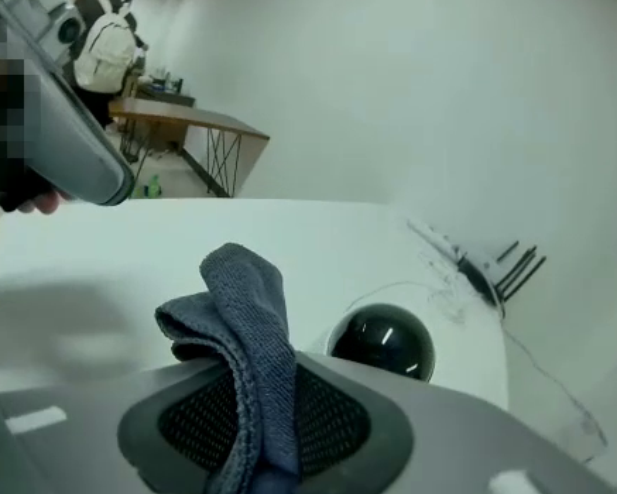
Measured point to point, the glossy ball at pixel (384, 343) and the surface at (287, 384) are 0.059 m apart.
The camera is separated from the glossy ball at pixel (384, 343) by 0.113 m.
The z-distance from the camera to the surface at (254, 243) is 0.314 m.
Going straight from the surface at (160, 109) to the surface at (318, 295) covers 1.402 m.
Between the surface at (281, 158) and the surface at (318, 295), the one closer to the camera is the surface at (318, 295).
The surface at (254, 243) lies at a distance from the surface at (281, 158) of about 1.204 m.
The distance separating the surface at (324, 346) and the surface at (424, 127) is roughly 1.050 m.
